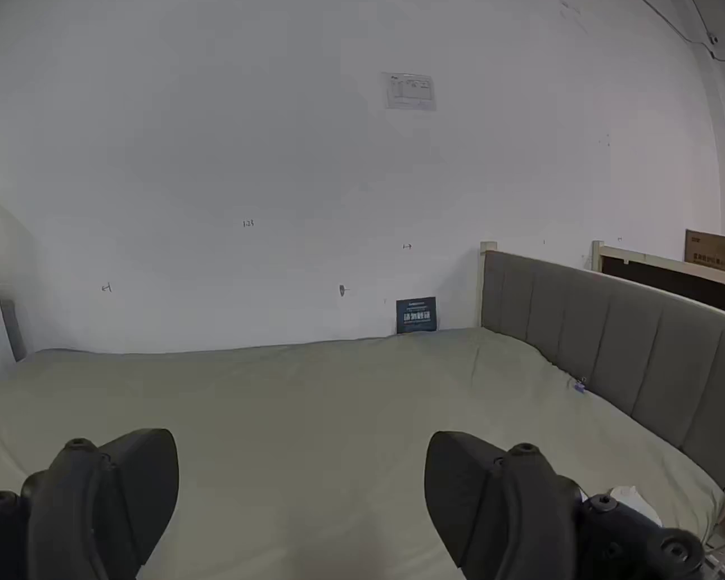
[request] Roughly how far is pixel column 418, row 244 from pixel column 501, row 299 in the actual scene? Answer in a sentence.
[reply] Pixel column 501, row 299 lies at a distance from pixel column 418, row 244 of about 386 millimetres.
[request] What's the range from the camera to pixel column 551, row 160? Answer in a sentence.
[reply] Measured from the camera, pixel column 551, row 160 is 1341 millimetres away.
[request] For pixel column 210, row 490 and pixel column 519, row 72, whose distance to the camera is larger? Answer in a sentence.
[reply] Ranking pixel column 210, row 490 and pixel column 519, row 72 by depth, the farther comes out as pixel column 519, row 72.
